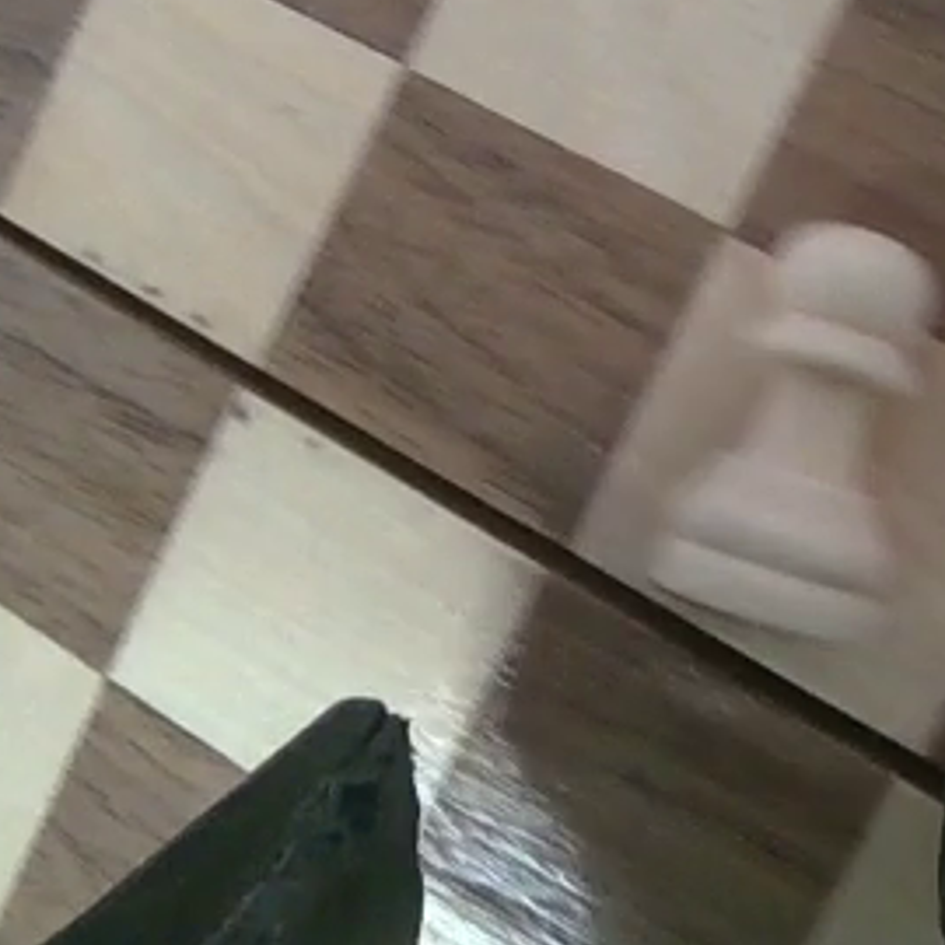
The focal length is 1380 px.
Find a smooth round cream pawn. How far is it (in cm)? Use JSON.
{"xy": [771, 537], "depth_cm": 10.3}
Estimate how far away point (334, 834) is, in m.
0.075
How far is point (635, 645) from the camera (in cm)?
10.5
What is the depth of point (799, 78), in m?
0.104
